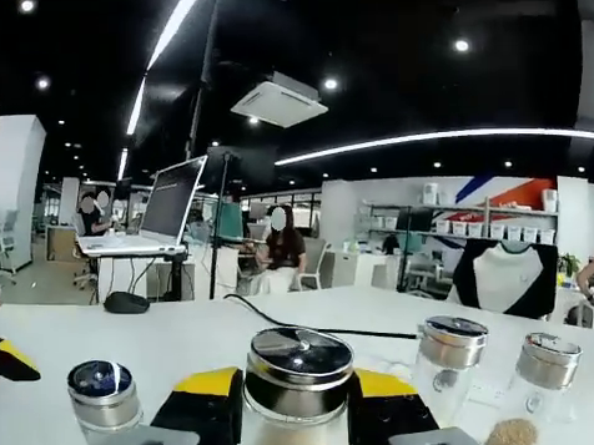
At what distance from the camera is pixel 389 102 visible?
10.789 feet

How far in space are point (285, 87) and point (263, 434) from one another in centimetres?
308.3

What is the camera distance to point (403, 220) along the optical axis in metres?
3.636

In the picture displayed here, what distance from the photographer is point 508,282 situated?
703mm

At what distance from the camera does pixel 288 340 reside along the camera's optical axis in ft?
0.356

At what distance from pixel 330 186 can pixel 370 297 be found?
535.1 centimetres

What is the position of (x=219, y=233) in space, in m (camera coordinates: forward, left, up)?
(1.767, 0.538, -0.071)

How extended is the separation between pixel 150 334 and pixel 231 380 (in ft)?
1.149

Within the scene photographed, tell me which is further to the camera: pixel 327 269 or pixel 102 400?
pixel 327 269

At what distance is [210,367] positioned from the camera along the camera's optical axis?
0.937 feet

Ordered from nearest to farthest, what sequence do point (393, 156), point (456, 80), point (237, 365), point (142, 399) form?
point (142, 399) < point (237, 365) < point (456, 80) < point (393, 156)

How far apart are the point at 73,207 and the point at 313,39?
6121 millimetres

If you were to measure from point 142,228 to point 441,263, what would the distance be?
14.282 ft

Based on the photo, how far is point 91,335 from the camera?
0.282 meters

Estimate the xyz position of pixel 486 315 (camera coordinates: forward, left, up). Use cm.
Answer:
(60.6, -57.2, -26.2)

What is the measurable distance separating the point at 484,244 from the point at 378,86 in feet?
9.207

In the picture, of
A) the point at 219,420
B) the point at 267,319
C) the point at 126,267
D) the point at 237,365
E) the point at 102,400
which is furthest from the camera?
the point at 126,267

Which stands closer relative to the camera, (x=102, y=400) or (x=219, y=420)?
(x=219, y=420)

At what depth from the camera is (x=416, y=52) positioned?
7.088ft

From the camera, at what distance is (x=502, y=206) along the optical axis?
365.5 centimetres

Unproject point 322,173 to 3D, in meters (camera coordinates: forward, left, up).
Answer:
(6.099, -0.594, 1.147)

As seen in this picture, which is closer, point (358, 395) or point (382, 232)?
point (358, 395)

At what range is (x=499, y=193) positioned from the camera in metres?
3.860
